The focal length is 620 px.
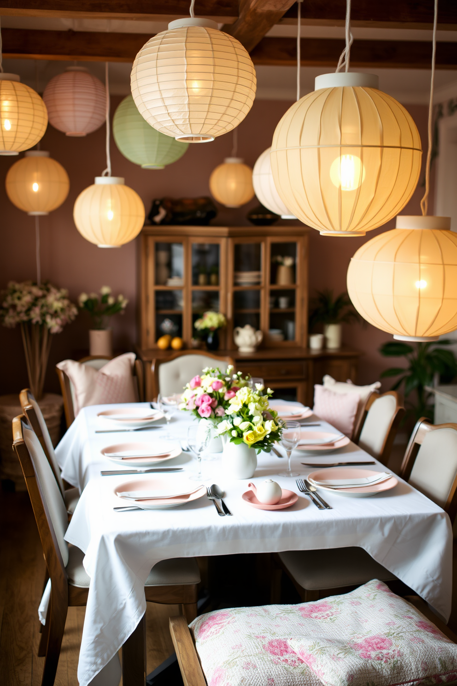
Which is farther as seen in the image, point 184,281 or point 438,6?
point 184,281

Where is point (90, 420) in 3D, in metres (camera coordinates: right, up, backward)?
(-0.65, -0.37, -2.96)

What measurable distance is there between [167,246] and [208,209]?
390mm

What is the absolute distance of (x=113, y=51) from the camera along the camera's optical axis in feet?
10.6

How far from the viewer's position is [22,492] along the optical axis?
3.91m

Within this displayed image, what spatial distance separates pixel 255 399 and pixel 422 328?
2.37ft

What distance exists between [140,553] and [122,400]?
1.88 m

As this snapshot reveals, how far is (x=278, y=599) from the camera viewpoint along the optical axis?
2.37 metres

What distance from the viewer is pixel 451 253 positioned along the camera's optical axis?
1.54 metres

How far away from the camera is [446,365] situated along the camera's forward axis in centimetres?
464

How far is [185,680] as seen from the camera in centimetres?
145

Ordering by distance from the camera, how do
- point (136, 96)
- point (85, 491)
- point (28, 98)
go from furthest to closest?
point (28, 98)
point (85, 491)
point (136, 96)

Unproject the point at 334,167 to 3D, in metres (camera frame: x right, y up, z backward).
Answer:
(0.23, 0.39, -1.38)

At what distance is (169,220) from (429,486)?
2.78m

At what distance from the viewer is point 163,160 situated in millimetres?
3080

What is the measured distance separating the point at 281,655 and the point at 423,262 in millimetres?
984

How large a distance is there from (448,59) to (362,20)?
3.09 feet

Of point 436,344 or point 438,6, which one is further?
point 436,344

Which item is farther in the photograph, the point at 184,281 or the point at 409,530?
the point at 184,281

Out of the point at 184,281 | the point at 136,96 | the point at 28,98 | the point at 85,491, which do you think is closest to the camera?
the point at 136,96

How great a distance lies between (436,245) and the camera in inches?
61.2

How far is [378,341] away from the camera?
520 centimetres

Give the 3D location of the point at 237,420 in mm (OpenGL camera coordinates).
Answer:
(30, -261, -2102)
